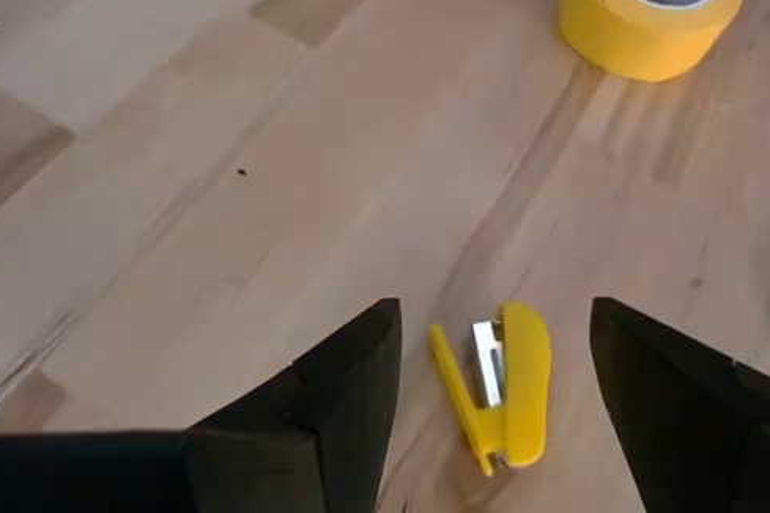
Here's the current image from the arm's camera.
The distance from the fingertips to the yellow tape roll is 12.9 cm.
